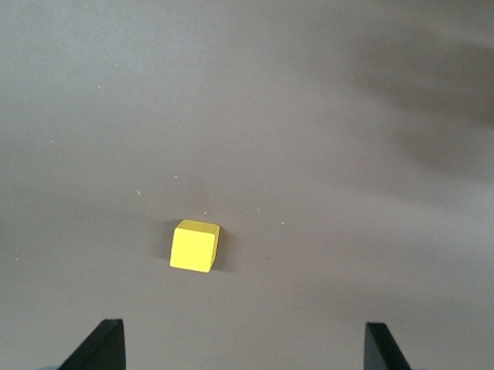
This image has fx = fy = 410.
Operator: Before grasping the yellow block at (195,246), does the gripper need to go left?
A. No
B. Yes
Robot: B.
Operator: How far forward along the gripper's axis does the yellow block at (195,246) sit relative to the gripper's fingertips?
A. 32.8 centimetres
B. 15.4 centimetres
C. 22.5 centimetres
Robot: A.
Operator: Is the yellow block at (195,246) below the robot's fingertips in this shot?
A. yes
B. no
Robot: B.
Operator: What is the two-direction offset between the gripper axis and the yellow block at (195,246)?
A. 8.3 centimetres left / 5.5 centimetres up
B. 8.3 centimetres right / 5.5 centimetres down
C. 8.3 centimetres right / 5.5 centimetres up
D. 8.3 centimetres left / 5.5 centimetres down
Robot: D.
